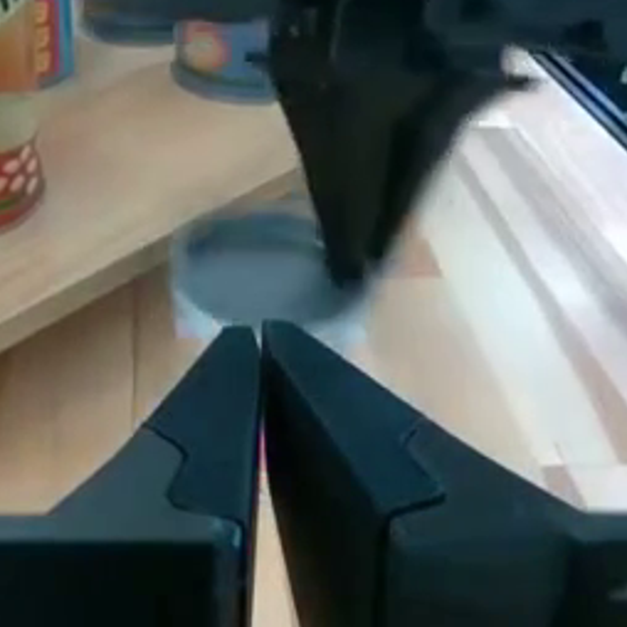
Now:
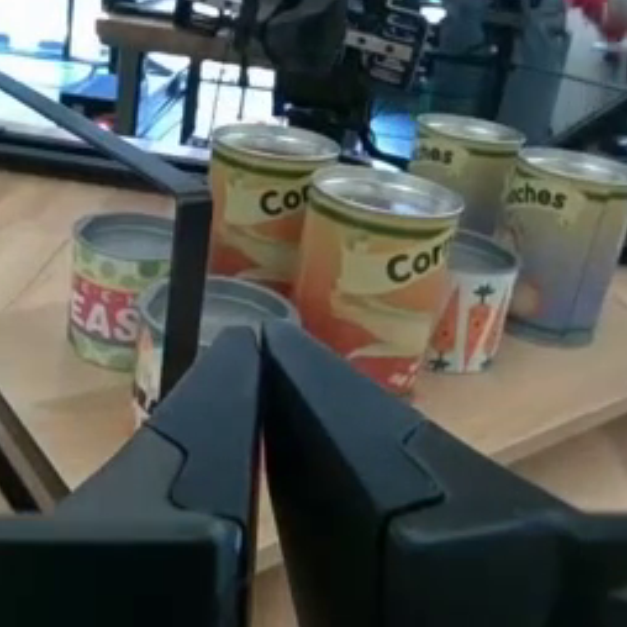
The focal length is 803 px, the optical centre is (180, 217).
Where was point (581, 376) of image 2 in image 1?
[274, 135]
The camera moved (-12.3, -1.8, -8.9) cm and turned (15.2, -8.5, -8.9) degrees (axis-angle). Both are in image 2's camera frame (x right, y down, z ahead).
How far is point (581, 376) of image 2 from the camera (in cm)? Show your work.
Same point in image 1: (274, 135)
Lens distortion: small
Corrected for the turn = (274, 135) rotated by (-15.2, 8.5, 8.9) degrees = (395, 376)
Parallax in x = 395 − 581 = -186 px
Pixels from centre = 395 − 180 = 215 px
Depth = (focal length × move right − pixels from centre × move ahead) ÷ parallax = (803 × (-12.3) − 215 × (-8.9)) ÷ (-186) = (-9876.9 − (-1913.5)) ÷ (-186) = -7963.4 ÷ (-186) = 42.8 cm
